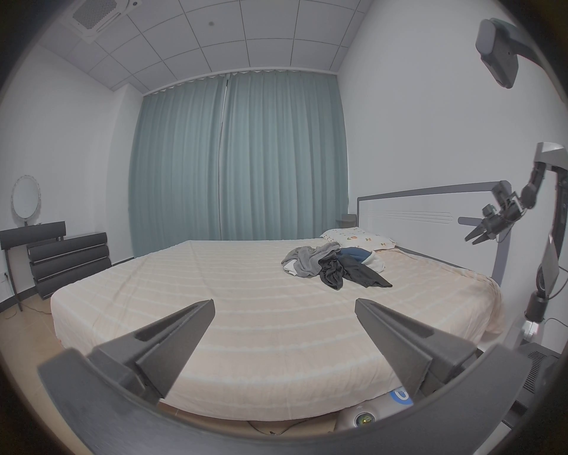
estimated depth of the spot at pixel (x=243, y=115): 1.77m
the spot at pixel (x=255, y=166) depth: 1.86m
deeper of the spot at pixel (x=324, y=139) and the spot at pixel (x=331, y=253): the spot at pixel (x=324, y=139)
